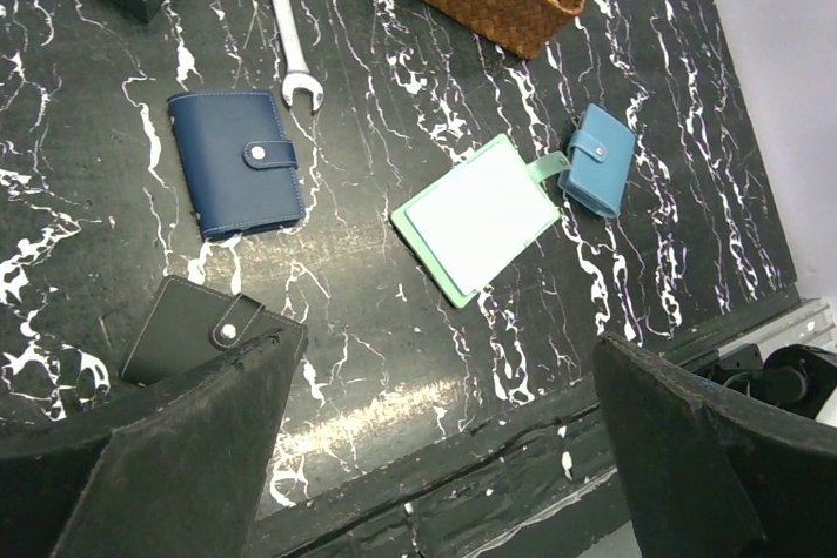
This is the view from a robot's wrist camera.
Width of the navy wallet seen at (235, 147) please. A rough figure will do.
I'd say 8 centimetres.
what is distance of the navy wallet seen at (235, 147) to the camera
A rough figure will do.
Depth: 37 centimetres.
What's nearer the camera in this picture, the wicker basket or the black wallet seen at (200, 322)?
The black wallet.
